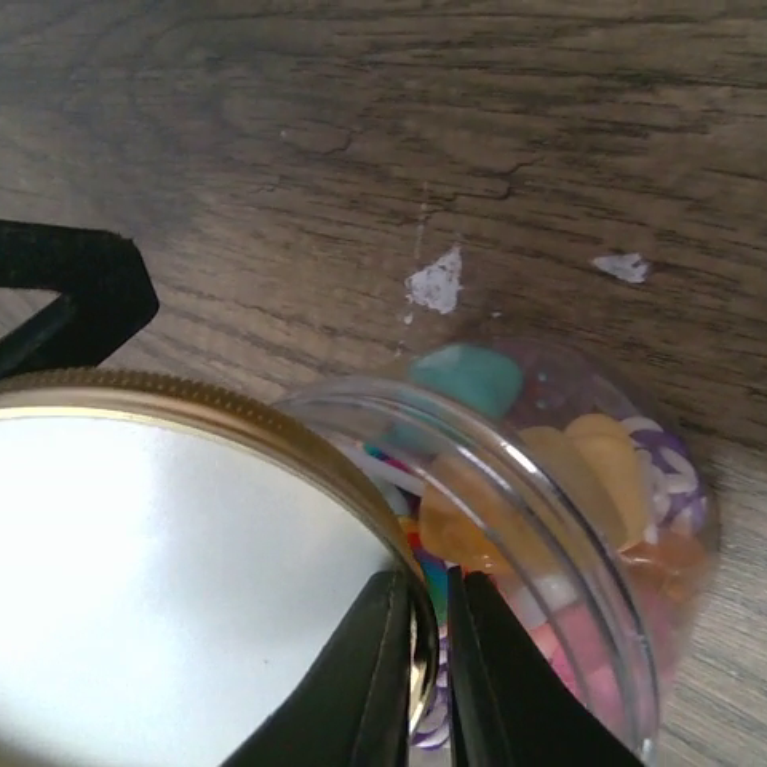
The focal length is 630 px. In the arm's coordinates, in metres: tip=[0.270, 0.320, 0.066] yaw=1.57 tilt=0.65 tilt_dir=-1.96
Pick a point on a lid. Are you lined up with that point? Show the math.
Lid: at (133, 592)
Going straight down, the gripper lands at: (427, 608)
Offset right in the picture ~ -0.036 m
Offset up in the picture ~ 0.002 m
Picture right, in the arm's axes = (cos(yaw), sin(yaw)) = (cos(1.57), sin(1.57)) = (0.001, 1.000)
Picture up, in the arm's axes = (-sin(yaw), cos(yaw)) = (-1.000, 0.001)
Move = offset right * picture right + offset up * picture up = -0.036 * (0.001, 1.000) + 0.002 * (-1.000, 0.001) = (-0.002, -0.036) m
Target = tip + move = (0.270, 0.320) + (-0.002, -0.036) = (0.268, 0.284) m
Length of the move = sqrt((-0.002)**2 + (-0.036)**2) = 0.036 m
Lined up (within 0.02 m)? 0.036 >= 0.02, so no
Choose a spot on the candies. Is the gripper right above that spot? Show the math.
Candies: at (595, 464)
Going straight down, the gripper lands at: (427, 608)
Offset right in the picture ~ 0.014 m
Offset up in the picture ~ 0.017 m
Picture right, in the arm's axes = (cos(yaw), sin(yaw)) = (cos(1.57), sin(1.57)) = (0.001, 1.000)
Picture up, in the arm's axes = (-sin(yaw), cos(yaw)) = (-1.000, 0.001)
Move = offset right * picture right + offset up * picture up = 0.014 * (0.001, 1.000) + 0.017 * (-1.000, 0.001) = (-0.017, 0.014) m
Target = tip + move = (0.270, 0.320) + (-0.017, 0.014) = (0.253, 0.334) m
Length of the move = sqrt((-0.017)**2 + 0.014**2) = 0.022 m
Lined up (within 0.02 m)? 0.022 >= 0.02, so no
